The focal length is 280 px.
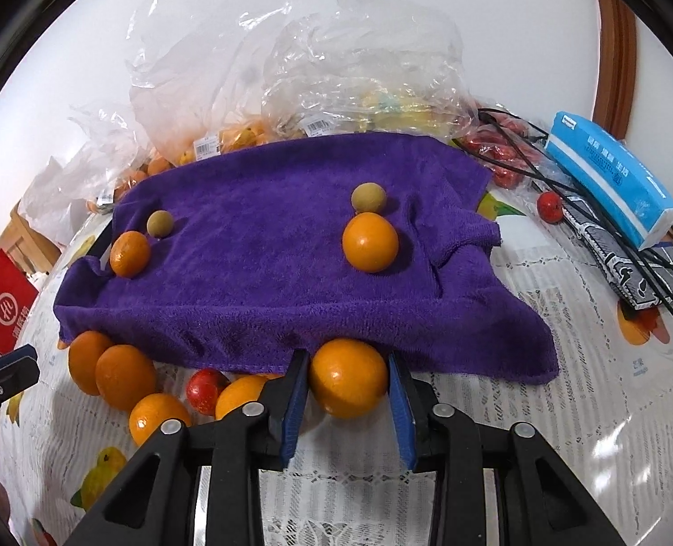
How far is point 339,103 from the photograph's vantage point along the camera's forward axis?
0.780ft

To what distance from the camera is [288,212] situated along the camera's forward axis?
0.717 feet

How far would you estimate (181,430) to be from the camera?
2.42 inches

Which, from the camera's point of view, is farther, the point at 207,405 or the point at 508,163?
the point at 508,163

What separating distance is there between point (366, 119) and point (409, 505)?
29.4 cm

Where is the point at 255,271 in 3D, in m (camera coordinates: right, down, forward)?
(-0.054, -0.001, 0.177)

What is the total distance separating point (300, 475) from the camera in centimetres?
9.7

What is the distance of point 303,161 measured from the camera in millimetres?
256

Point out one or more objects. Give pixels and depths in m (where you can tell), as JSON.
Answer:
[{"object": "blue tissue pack", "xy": [611, 171]}, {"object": "orange", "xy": [347, 379], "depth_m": 0.098}, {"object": "red card", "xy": [6, 306]}, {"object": "small red fruit", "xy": [549, 207], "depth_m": 0.176}, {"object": "purple towel", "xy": [274, 270], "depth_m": 0.175}]

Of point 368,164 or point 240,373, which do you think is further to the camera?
point 368,164

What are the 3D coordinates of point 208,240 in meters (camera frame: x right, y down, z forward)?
(-0.107, -0.028, 0.212)

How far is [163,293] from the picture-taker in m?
0.179

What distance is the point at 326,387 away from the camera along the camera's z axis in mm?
100

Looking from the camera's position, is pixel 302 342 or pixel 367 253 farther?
pixel 367 253

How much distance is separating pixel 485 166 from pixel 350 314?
20.2cm

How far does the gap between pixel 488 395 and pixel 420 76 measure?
244mm

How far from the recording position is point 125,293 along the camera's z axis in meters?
0.186

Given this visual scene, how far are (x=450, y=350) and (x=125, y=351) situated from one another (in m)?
0.167
